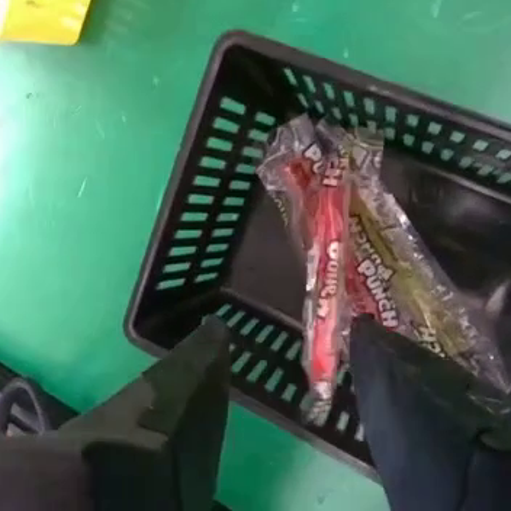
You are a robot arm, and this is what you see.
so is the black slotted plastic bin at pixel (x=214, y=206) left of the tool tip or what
Yes
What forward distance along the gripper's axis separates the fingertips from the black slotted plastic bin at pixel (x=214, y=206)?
7.2 cm
